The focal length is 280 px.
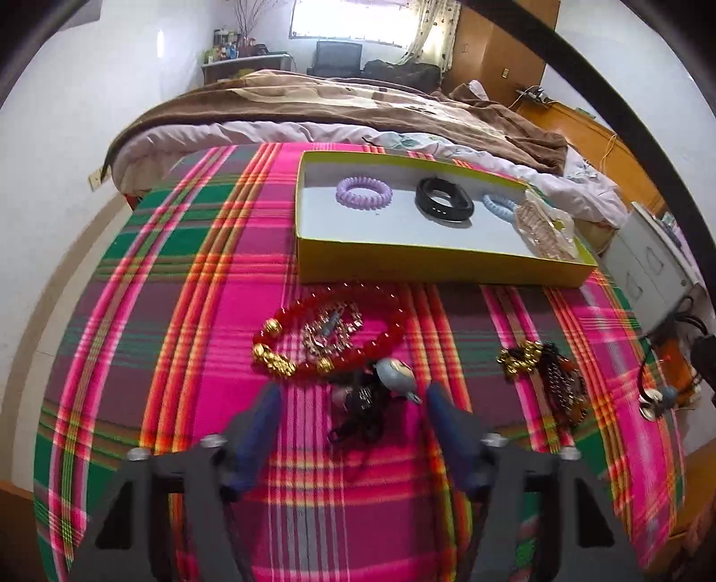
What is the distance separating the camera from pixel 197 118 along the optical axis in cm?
47.5

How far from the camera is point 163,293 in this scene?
15.1cm

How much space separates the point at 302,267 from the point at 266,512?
13.1 centimetres

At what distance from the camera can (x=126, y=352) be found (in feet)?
0.40

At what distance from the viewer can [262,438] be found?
0.284ft

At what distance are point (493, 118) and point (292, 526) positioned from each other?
1875 millimetres

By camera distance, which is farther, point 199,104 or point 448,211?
point 199,104

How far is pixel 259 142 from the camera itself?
20.20 inches

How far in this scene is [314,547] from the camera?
0.08 meters

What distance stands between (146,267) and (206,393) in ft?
0.39

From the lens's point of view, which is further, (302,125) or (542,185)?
(542,185)

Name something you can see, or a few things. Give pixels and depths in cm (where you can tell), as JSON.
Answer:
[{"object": "yellow box", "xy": [439, 264], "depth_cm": 16.8}, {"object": "purple coil tie", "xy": [364, 192]}, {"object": "small pendant", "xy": [653, 400]}, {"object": "plaid cloth", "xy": [178, 313], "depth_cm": 14.4}, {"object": "red bead bracelet", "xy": [382, 344]}, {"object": "grey charm", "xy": [396, 374], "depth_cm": 11.6}]

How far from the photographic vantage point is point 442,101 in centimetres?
141.1

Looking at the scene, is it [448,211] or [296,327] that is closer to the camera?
[296,327]

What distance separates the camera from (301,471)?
105 millimetres

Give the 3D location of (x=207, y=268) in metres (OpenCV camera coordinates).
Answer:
(-0.101, -0.031, 0.168)

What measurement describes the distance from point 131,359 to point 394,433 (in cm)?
15.2

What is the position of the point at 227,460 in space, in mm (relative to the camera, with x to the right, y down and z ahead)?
(-39, 45, 69)
